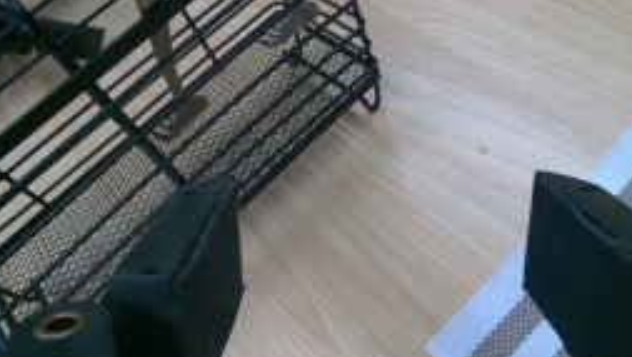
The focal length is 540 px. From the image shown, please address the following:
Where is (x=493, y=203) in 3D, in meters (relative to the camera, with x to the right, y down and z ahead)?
(0.079, 0.011, 0.239)

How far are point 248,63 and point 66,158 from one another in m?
0.124

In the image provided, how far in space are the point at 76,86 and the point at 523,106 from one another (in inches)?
7.77

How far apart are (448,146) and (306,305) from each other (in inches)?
3.98

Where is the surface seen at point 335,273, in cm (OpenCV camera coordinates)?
(0.9, 4.3, 24.5)

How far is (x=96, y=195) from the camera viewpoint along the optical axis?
311mm

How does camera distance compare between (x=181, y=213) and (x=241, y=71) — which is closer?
(x=181, y=213)

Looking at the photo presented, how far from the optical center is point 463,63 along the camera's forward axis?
11.14 inches

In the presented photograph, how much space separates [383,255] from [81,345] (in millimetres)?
190

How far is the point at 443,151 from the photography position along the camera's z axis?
260mm

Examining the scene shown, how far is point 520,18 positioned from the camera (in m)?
0.287

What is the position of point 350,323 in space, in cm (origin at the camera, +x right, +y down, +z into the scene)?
(1.5, 6.2, 23.1)

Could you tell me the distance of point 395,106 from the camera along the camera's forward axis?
0.282 meters

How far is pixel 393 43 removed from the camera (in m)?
0.304

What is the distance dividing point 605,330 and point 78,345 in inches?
2.69

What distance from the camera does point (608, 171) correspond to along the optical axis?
23.0 centimetres

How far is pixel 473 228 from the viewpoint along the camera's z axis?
236mm

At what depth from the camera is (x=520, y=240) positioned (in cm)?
22.7

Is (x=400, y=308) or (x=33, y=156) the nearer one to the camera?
(x=400, y=308)

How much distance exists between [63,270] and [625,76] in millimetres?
298

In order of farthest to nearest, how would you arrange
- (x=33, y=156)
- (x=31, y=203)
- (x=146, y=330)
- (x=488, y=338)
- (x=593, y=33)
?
1. (x=33, y=156)
2. (x=31, y=203)
3. (x=593, y=33)
4. (x=488, y=338)
5. (x=146, y=330)

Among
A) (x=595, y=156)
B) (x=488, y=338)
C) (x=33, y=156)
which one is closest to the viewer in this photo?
(x=488, y=338)

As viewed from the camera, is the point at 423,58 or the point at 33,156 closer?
the point at 423,58
